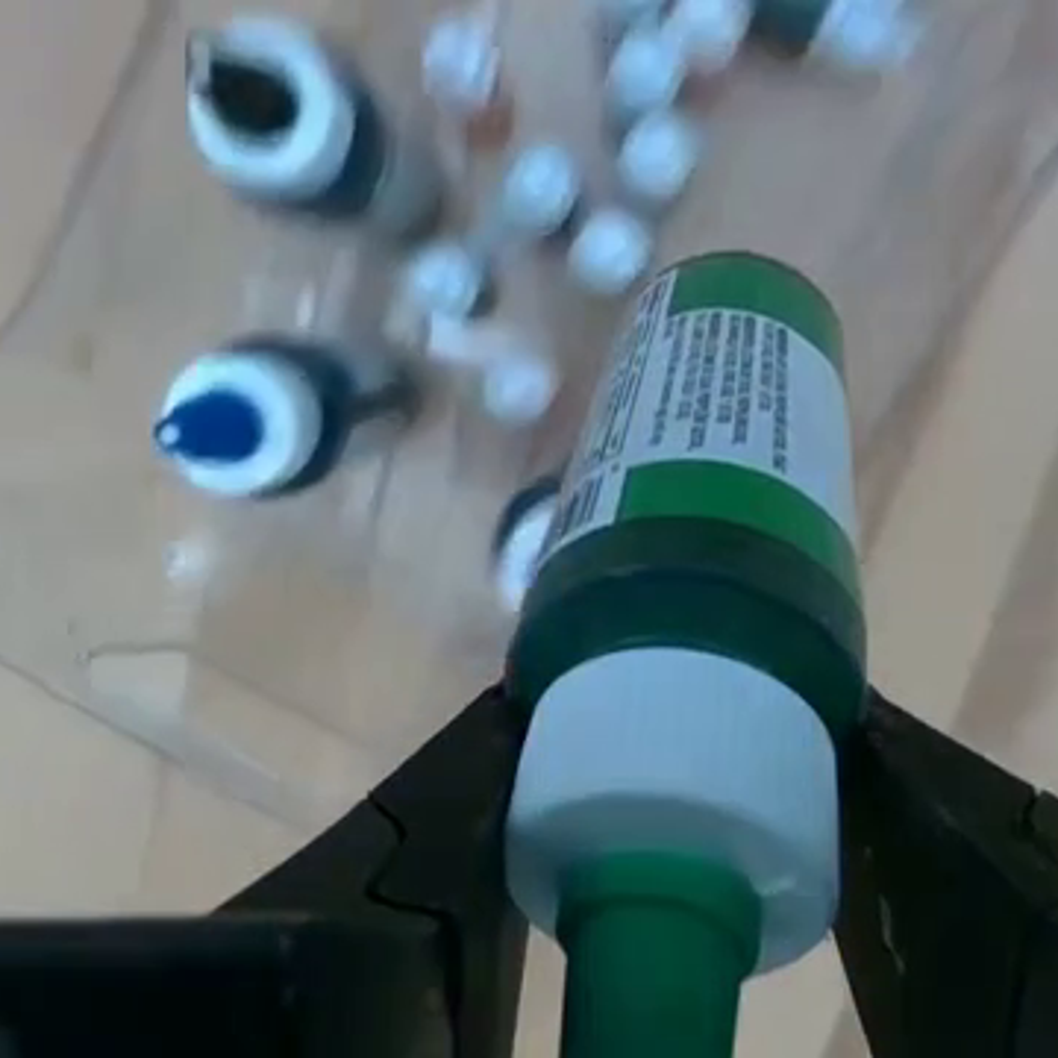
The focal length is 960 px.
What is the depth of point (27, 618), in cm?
29.8
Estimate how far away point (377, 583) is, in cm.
29.3
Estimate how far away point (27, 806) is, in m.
0.31
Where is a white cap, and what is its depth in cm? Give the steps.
Pixel: (609, 251)
Edge pixels: (579, 282), (639, 222)
Size in the image = √((639 - 579)² + (282 - 222)²) = 85 px
Actual size ≈ 2.4 cm
Distance = focal length × actual size / size in the image = 960 × 2.4 / 85 = 27.1 cm
